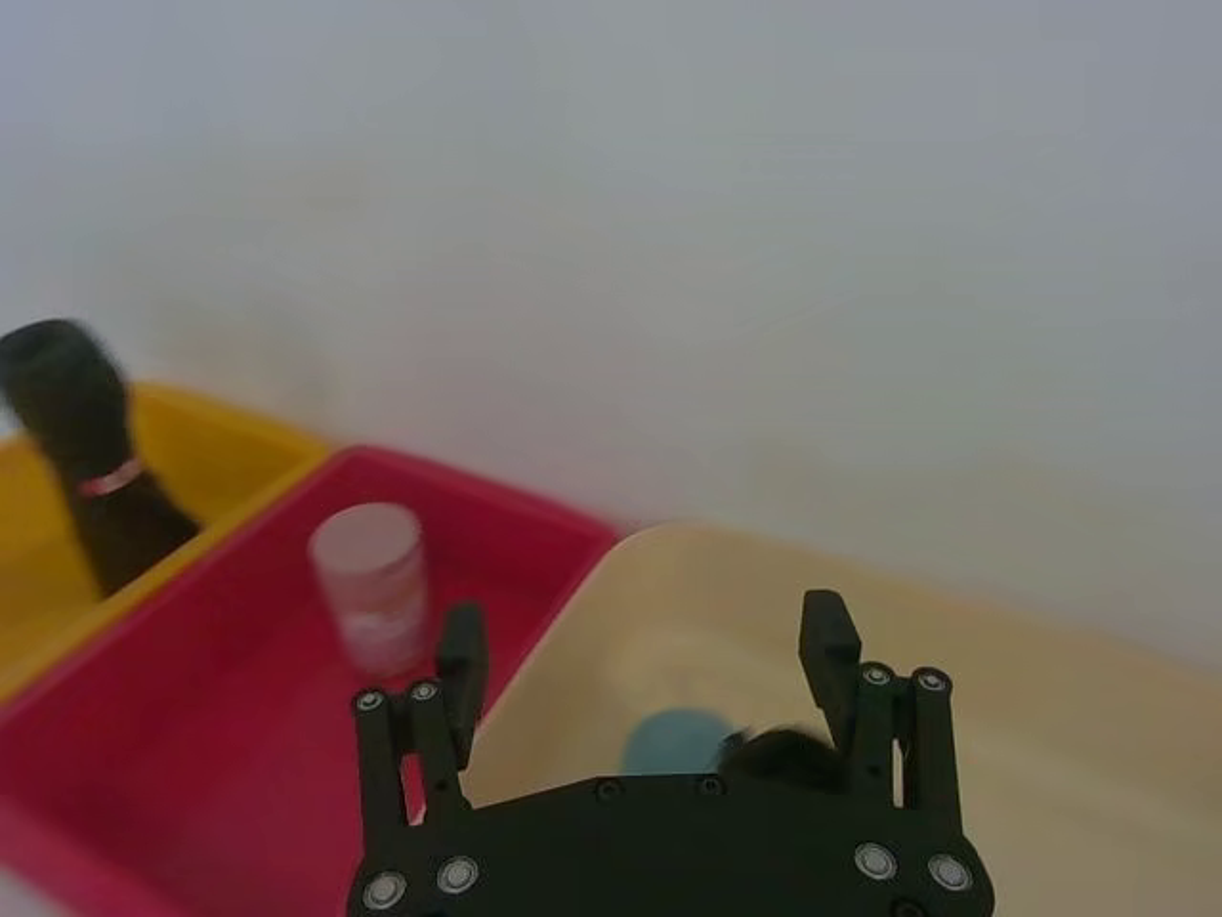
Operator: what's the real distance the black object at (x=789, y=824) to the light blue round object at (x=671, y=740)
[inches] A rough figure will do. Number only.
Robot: 11
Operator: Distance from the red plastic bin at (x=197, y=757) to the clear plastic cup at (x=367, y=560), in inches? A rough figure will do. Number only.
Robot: 5
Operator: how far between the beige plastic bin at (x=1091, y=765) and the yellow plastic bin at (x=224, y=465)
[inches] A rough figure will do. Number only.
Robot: 20
